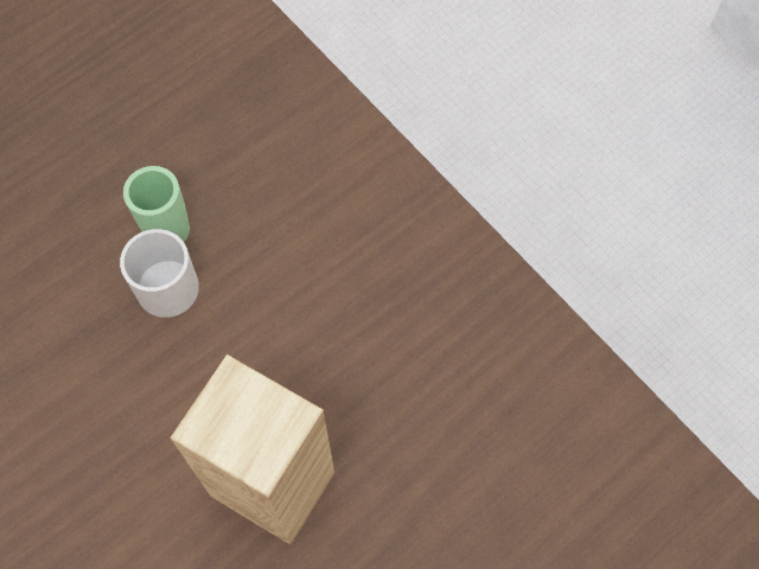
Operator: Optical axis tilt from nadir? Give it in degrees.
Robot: 23
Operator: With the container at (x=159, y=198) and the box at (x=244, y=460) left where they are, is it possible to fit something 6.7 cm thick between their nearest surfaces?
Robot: yep
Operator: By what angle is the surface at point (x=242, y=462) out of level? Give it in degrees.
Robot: 0
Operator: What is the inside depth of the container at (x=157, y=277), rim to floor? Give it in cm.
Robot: 3.9
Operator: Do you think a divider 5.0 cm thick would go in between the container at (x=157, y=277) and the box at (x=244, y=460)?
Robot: yep
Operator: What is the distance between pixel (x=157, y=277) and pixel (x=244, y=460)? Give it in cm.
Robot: 20.6
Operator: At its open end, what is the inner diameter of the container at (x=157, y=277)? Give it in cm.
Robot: 3.5
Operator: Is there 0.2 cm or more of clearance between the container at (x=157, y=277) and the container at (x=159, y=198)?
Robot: yep
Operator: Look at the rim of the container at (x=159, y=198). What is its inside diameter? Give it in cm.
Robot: 2.6
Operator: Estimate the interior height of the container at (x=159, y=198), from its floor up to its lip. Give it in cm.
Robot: 4.9
